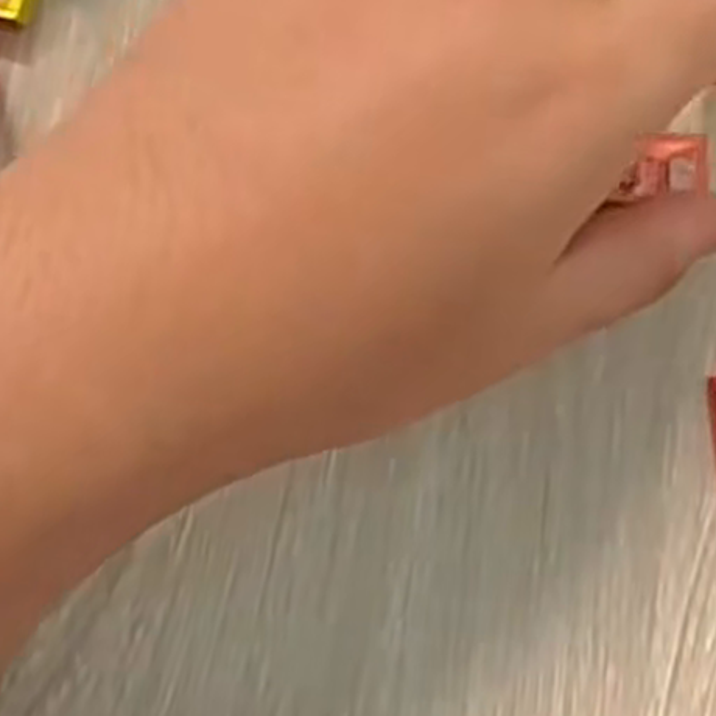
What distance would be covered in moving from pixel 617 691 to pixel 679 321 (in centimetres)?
7.7

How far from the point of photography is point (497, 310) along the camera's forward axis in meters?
0.20

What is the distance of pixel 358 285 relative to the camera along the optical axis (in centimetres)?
18.4

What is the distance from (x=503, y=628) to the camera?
25.2cm

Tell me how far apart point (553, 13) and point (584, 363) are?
0.09 m

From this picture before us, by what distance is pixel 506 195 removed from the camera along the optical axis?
18.9 cm

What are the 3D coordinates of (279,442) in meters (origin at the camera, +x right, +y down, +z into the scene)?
(-0.012, 0.013, 0.194)

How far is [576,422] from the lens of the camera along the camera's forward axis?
254 millimetres

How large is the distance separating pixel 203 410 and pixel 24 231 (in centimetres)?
3.8

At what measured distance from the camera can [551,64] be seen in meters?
0.19

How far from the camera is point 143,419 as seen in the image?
0.587 feet

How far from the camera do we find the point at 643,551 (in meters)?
0.25

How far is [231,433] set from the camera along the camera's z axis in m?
0.19

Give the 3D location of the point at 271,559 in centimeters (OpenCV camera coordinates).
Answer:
(-1.7, 4.1, 25.8)

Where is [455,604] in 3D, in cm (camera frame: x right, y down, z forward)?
(2.0, 5.0, 25.3)
